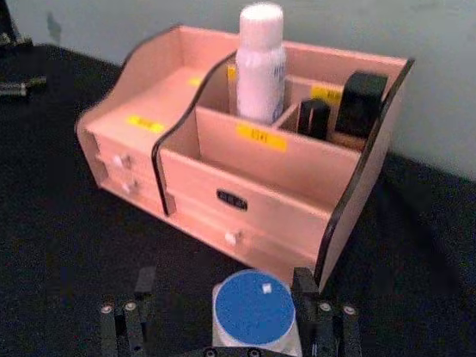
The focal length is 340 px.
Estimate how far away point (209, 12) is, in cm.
49.5
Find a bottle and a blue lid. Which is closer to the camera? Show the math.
Bottle: at (261, 53), depth ≈ 27.7 cm
Blue lid: at (254, 304), depth ≈ 21.5 cm
Comparison: 21.5 < 27.7
Answer: blue lid
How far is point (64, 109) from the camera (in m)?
0.581
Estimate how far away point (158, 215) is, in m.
0.364
